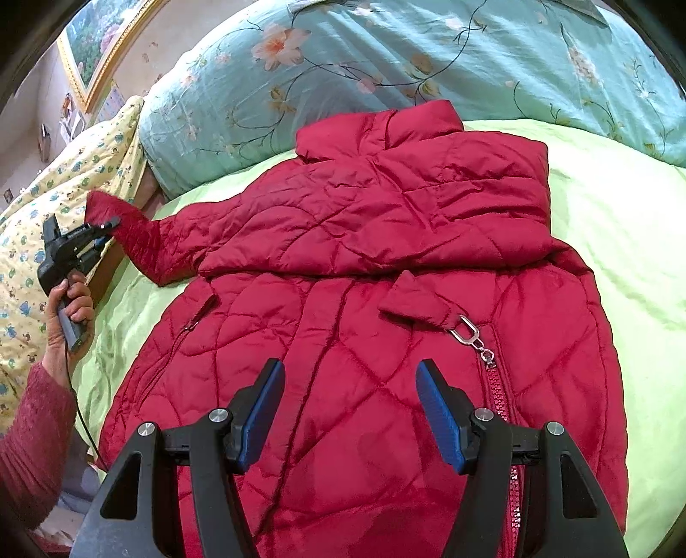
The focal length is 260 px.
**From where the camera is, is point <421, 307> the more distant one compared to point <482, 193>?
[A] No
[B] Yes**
[A] No

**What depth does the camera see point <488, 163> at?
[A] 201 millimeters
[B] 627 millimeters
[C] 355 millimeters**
[A] 201 millimeters

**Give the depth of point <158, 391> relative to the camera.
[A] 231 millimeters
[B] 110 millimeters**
[A] 231 millimeters

